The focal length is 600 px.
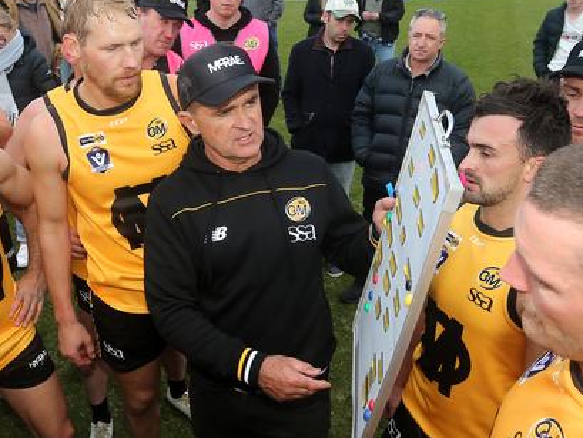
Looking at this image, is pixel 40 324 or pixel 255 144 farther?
pixel 40 324

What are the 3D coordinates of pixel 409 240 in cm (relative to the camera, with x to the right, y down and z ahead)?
(42, 8, 215)

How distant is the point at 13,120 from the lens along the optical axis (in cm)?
588

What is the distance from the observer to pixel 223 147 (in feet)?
8.29

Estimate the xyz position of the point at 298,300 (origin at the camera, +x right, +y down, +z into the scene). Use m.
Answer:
(0.03, 0.36, 2.67)

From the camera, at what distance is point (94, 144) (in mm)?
2987

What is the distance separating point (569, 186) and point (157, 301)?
1700 mm

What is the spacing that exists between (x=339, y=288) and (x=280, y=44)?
11846 millimetres

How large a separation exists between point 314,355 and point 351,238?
0.56m

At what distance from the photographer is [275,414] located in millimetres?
2631

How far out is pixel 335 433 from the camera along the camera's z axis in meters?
4.19

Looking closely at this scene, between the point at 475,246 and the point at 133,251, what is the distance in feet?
5.61

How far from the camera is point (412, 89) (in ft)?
17.4

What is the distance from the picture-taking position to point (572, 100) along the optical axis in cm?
379

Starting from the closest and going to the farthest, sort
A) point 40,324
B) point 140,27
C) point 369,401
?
point 369,401
point 140,27
point 40,324

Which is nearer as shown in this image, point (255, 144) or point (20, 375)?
point (255, 144)

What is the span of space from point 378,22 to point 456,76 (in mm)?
5754

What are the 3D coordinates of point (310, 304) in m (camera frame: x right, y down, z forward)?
(0.08, 0.39, 2.72)

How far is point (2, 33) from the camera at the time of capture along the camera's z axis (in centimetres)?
604

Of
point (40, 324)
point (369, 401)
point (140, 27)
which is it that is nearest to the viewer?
point (369, 401)

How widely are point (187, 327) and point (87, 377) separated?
6.03 feet

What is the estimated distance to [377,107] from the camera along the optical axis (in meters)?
5.51

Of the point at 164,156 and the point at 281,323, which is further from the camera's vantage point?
the point at 164,156
